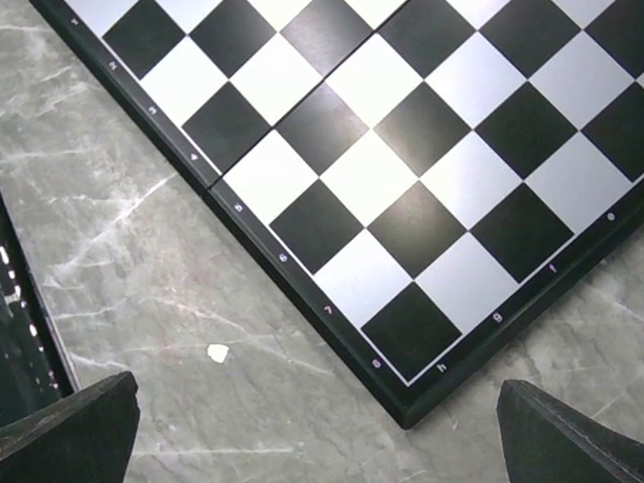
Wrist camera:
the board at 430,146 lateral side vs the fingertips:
right
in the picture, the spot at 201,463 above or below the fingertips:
below
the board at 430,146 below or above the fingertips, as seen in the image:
above
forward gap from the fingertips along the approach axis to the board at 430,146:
151mm
